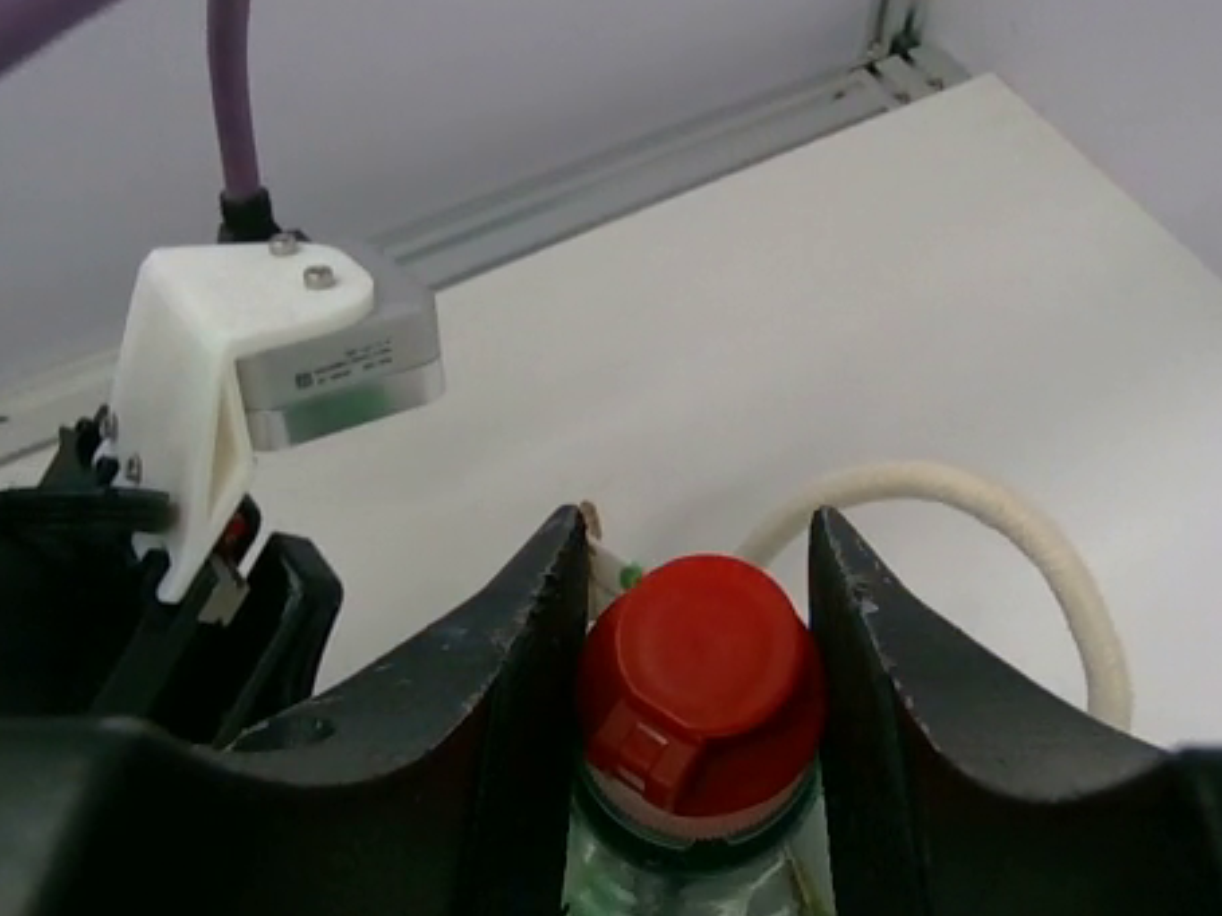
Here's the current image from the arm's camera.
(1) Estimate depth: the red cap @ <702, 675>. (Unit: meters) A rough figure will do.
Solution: 0.11 m
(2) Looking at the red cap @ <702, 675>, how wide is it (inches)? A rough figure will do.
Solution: 1 in
